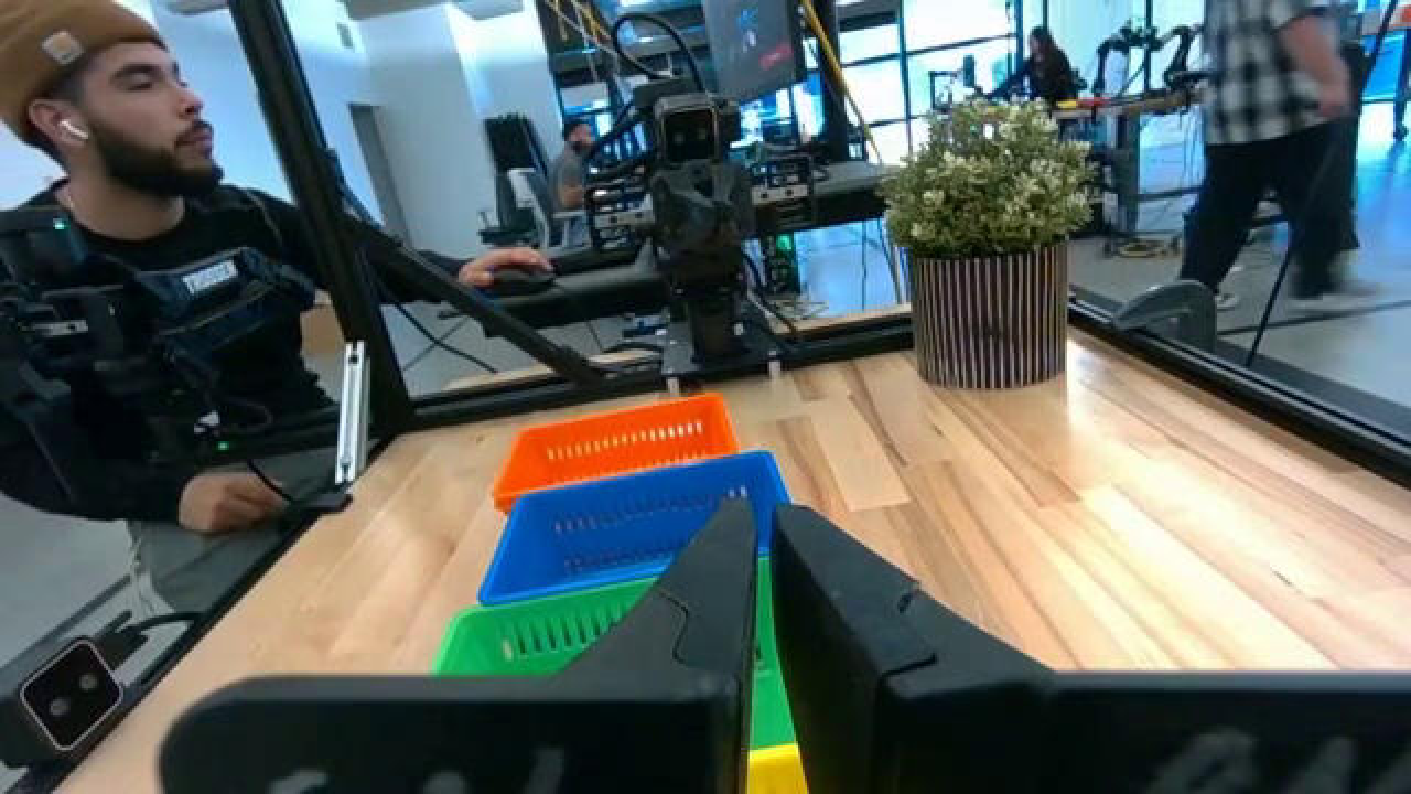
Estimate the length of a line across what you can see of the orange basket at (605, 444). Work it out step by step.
Actual span ≈ 14.8 cm
Edges: (499, 475), (726, 416)
Span in the image = √((726 - 499)² + (475 - 416)²) = 235 px
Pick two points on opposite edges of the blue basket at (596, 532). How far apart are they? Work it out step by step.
Actual span ≈ 15.8 cm
Edges: (497, 552), (787, 497)
Span in the image = √((787 - 497)² + (552 - 497)²) = 295 px
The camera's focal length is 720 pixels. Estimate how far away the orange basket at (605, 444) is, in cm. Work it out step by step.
Depth = focal length · actual span / span in the image = 720 · 14.8 / 235 = 45.3 cm
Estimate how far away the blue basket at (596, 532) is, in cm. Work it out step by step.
Depth = focal length · actual span / span in the image = 720 · 15.8 / 295 = 38.6 cm
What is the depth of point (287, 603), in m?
0.484
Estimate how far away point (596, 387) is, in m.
0.765
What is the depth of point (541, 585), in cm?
40.7
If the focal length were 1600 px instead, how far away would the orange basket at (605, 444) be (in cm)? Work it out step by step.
Depth = focal length · actual span / span in the image = 1600 · 14.8 / 235 = 100.8 cm
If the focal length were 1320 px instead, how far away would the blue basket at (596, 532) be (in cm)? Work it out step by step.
Depth = focal length · actual span / span in the image = 1320 · 15.8 / 295 = 70.7 cm
